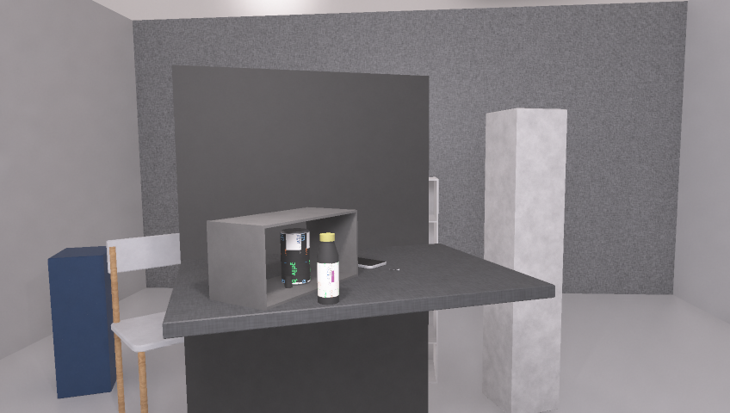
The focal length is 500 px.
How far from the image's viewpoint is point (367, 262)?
1.345m

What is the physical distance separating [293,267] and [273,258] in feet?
1.189

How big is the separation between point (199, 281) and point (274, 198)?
501 millimetres

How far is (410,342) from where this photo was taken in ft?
5.981

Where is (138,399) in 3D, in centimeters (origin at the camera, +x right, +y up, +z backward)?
(-116.0, -98.9, -255.4)

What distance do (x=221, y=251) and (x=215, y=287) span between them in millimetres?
80

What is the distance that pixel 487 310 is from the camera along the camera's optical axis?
2502mm

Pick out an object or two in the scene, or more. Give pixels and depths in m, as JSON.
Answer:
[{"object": "can", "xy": [295, 255], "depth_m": 1.109}, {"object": "bottle", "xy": [328, 270], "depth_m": 0.982}]

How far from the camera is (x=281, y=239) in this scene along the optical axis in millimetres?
1119

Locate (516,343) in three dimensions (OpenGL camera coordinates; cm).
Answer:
(70.3, -63.5, -230.9)

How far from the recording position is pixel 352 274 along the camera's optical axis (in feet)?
4.026

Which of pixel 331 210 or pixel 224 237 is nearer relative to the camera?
pixel 224 237

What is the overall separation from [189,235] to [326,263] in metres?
0.753

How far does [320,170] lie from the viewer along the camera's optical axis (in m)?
1.670

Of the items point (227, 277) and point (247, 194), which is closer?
point (227, 277)

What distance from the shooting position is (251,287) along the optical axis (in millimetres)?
967

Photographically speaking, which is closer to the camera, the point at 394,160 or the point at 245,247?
the point at 245,247

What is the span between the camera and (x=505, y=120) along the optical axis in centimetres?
228.8
